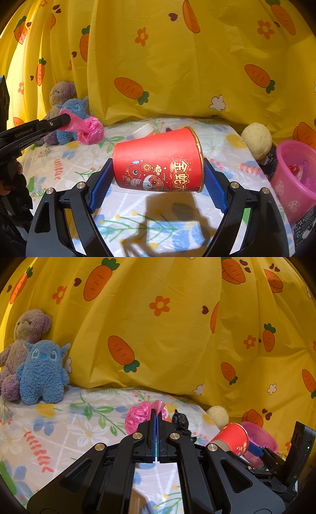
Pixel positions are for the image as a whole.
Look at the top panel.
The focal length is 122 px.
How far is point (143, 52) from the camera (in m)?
0.397
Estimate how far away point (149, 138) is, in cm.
12.6
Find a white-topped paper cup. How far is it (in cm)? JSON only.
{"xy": [143, 130], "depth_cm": 28.4}
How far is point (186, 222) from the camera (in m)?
0.162
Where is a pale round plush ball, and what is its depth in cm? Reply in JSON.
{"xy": [257, 139], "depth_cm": 31.9}
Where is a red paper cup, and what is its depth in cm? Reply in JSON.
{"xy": [158, 160], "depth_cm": 10.6}
